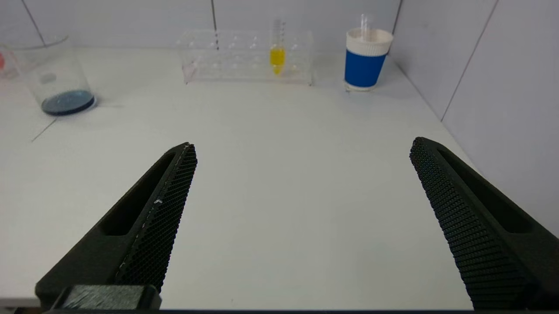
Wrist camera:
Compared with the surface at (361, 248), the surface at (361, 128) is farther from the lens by 15.1 cm.
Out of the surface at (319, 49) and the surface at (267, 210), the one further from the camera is the surface at (319, 49).
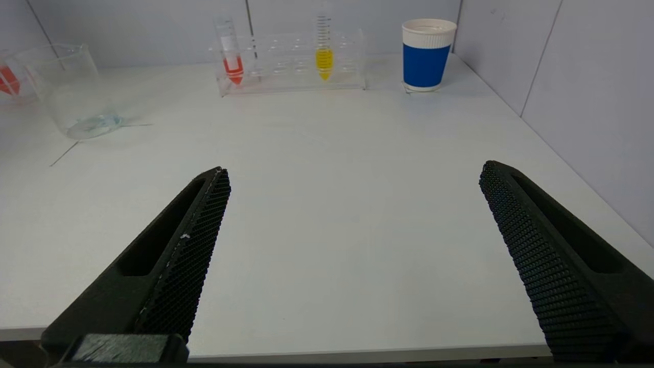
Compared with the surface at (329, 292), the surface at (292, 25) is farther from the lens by 38.9 cm.
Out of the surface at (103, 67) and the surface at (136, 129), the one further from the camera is the surface at (103, 67).
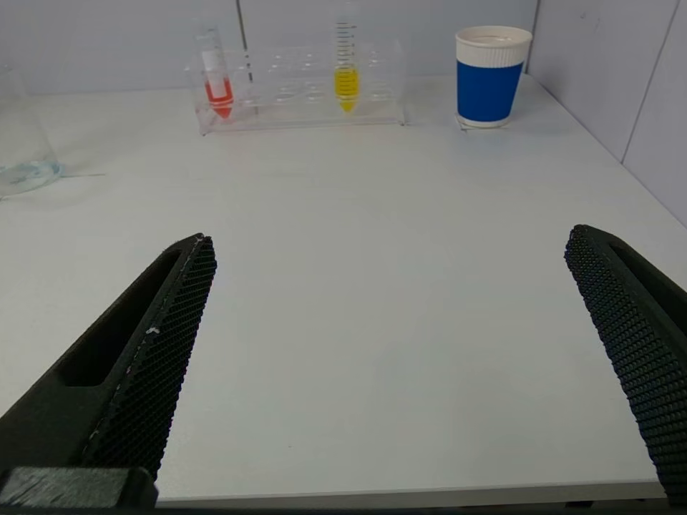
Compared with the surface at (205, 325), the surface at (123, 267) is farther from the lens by 5.3 cm.
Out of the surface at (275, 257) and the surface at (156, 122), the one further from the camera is the surface at (156, 122).
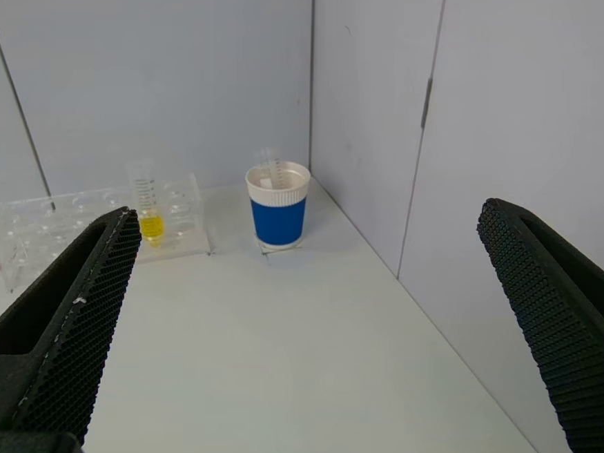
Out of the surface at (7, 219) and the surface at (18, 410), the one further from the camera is the surface at (7, 219).
